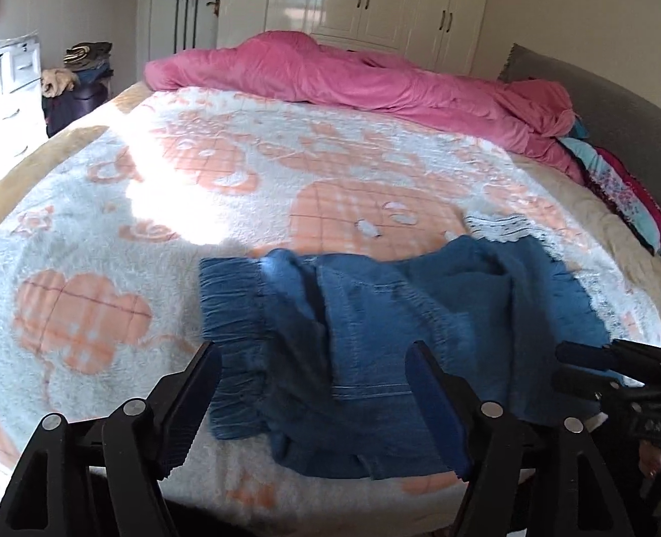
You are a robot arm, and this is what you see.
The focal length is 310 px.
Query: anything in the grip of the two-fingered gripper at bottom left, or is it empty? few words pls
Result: Empty, nothing between its fingers
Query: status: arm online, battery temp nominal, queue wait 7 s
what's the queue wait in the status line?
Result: The queue wait is 7 s.
Query: Give me the direct distance from the spot at pixel (380, 289) to the pink duvet at (362, 80).
Result: 78.4cm
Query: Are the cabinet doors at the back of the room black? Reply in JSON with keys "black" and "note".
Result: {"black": false, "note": "The cabinet doors at the back are white."}
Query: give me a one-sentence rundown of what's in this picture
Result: Black robot grippers are in front of a blue denim garment lying on a bed with a patterned blanket, in a bedroom with white cabinets behind.
Query: Which is nearest the camera out of the spot at pixel (240, 397) and the spot at pixel (482, 484)?
Result: the spot at pixel (482, 484)
